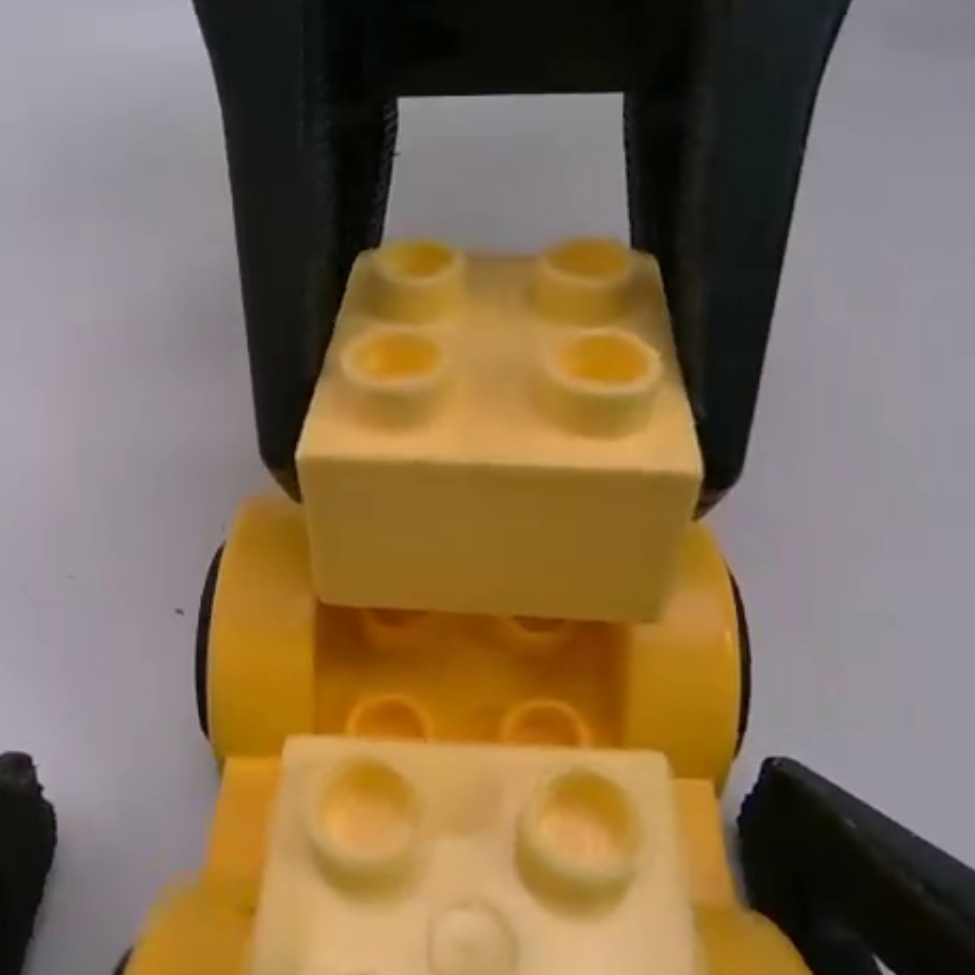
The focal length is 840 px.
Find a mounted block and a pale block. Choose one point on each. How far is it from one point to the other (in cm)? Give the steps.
Mounted block: at (466, 835), depth ~ 6.5 cm
Pale block: at (500, 547), depth ~ 7.4 cm
Difference across the image ~ 2.2 cm
Depth difference = 7.4 - 6.5 = 0.9 cm
Straight-line distance = sqrt(difference across the image**2 + depth difference**2) = sqrt(2.2**2 + 0.9**2) = 2.4 cm
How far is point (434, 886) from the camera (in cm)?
6.2
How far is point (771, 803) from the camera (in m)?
0.088
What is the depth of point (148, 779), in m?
0.109
